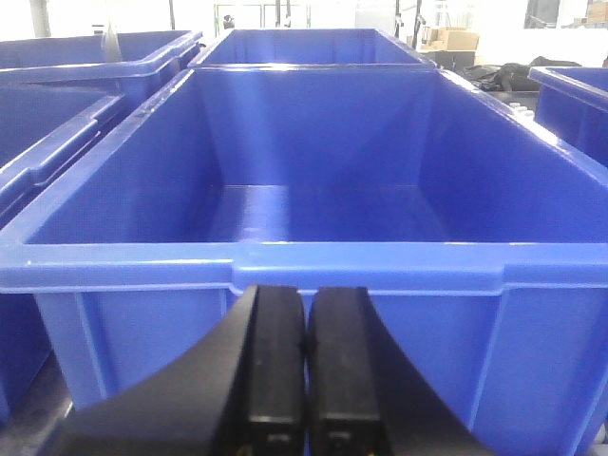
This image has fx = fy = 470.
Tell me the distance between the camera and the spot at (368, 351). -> 87 millimetres
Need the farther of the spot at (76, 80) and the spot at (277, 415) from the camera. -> The spot at (76, 80)
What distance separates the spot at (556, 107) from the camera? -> 570 millimetres
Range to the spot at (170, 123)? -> 485 millimetres
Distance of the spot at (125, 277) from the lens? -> 215 millimetres
